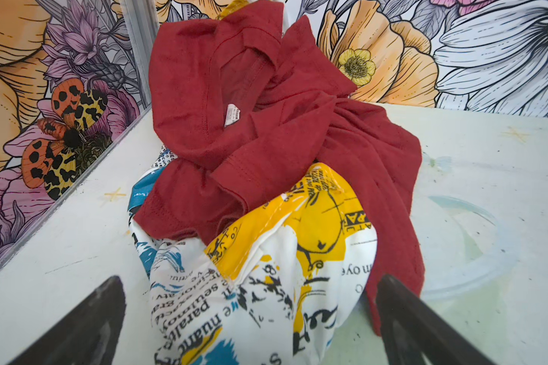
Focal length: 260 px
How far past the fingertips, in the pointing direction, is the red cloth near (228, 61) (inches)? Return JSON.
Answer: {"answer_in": 9.7}
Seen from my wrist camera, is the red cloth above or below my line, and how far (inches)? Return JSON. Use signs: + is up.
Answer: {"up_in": 1.4}
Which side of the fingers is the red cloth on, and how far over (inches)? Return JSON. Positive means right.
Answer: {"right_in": -0.9}
